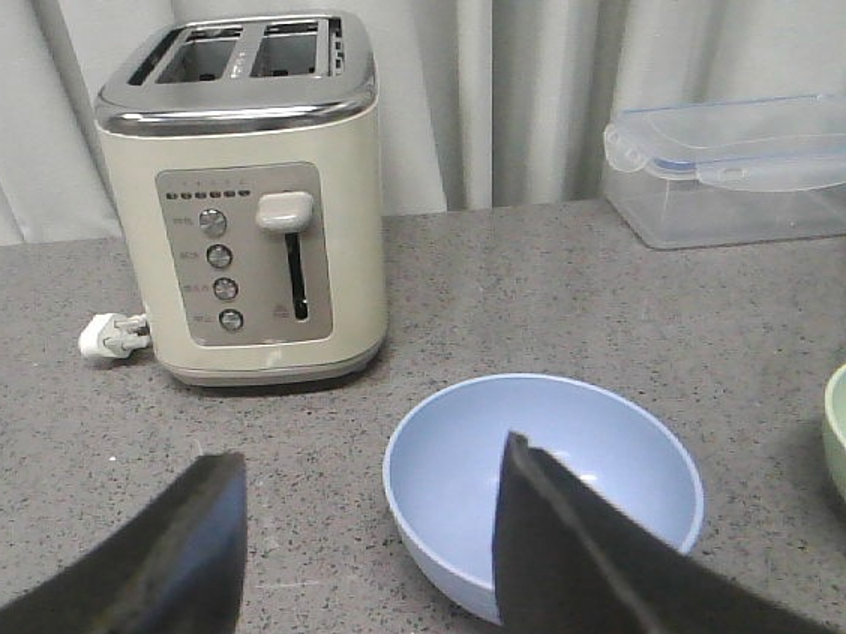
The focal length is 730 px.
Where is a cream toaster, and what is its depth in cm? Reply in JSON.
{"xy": [237, 123], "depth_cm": 36.0}
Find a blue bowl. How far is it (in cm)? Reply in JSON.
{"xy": [444, 453], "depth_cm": 37.0}
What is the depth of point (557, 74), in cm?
62.9
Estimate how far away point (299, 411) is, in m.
0.45
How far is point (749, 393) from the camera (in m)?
0.44
